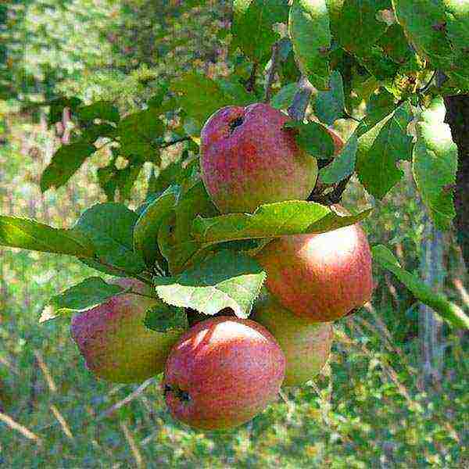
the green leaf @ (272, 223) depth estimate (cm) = 64.0
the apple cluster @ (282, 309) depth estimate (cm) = 72.7
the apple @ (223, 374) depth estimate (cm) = 67.7
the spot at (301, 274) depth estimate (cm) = 68.7
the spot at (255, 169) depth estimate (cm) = 67.6
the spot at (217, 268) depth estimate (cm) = 66.4
